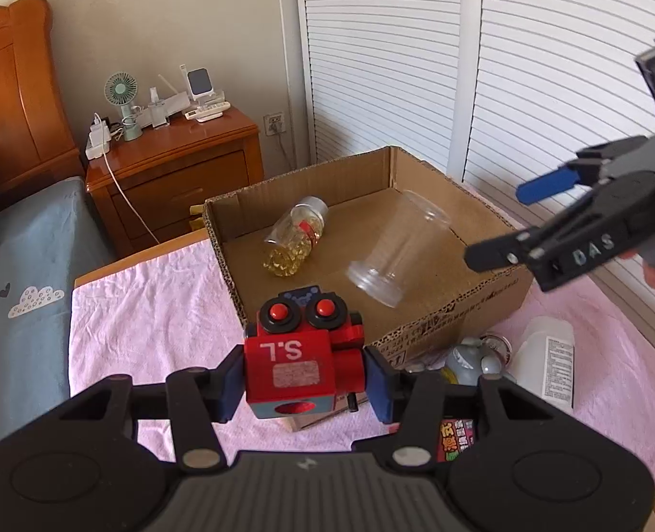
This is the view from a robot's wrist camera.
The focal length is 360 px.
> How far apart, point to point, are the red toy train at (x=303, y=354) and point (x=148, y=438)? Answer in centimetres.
21 cm
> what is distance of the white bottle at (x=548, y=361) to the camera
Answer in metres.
0.21 m
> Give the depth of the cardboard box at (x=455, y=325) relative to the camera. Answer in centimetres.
26 cm
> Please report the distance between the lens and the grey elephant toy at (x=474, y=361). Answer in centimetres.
23 cm
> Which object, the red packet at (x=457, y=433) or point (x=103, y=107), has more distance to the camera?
Point (x=103, y=107)
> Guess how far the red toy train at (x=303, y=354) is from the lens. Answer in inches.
5 in
